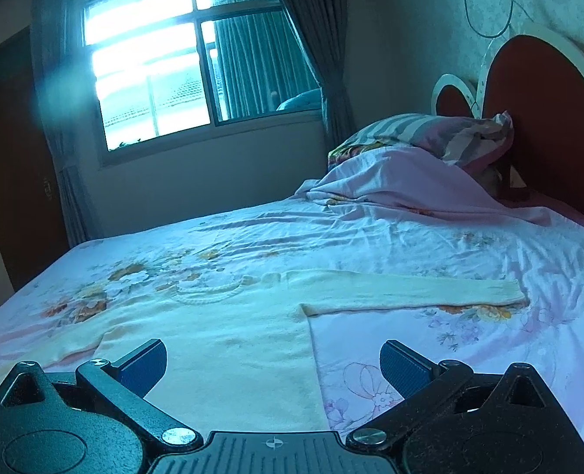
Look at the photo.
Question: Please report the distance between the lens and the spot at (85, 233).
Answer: 1.90m

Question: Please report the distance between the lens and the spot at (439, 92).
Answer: 1.38m

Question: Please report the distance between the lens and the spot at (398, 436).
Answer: 0.05m

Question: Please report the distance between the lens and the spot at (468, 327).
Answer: 0.40m

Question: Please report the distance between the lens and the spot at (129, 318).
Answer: 0.57m

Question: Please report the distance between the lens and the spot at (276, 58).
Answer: 2.21m

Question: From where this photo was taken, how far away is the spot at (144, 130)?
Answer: 2.13m

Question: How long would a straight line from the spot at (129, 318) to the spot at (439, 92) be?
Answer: 1.59m

